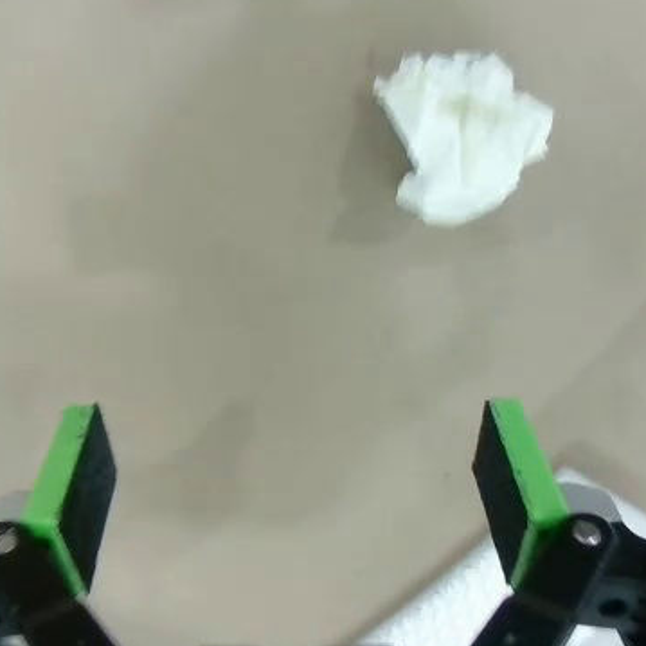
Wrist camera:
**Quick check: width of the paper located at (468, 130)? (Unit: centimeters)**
4.5 cm

